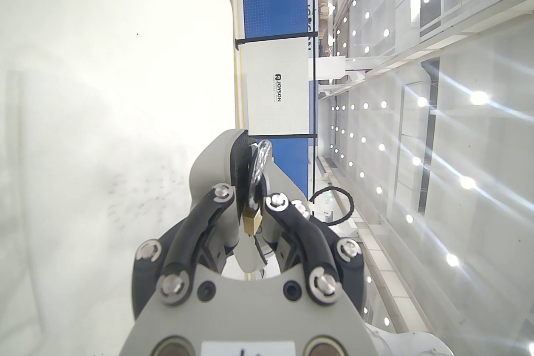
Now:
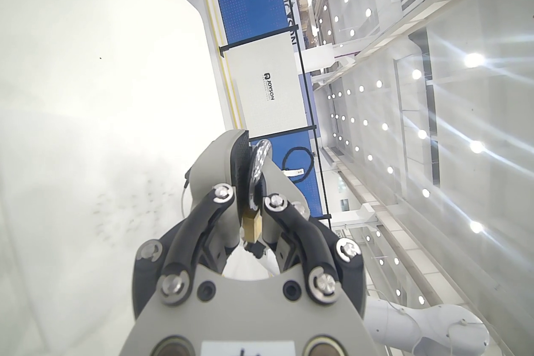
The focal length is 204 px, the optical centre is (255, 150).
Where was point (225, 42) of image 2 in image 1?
[242, 36]
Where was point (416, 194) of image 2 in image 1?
[399, 218]
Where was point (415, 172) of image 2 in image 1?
[403, 196]
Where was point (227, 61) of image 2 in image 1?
[241, 55]
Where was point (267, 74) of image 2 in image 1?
[278, 76]
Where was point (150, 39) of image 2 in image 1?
[184, 22]
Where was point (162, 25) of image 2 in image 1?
[197, 10]
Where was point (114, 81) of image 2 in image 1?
[146, 60]
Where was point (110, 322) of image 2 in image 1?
[106, 306]
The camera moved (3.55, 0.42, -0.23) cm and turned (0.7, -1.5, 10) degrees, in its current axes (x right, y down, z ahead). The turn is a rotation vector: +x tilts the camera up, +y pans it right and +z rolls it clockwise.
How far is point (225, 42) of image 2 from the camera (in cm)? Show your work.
Same point in image 1: (242, 36)
Lens distortion: small
Without the rotation = (242, 36) rotated by (-0.7, 1.5, -10) degrees = (228, 43)
Shift in x = 228 - 225 = 3 px, too small to triangulate
Estimated depth ≈ 282.9 cm
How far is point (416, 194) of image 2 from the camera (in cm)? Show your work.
Same point in image 1: (399, 218)
Lens distortion: too large to triangulate
Estimated depth ≈ 417.8 cm
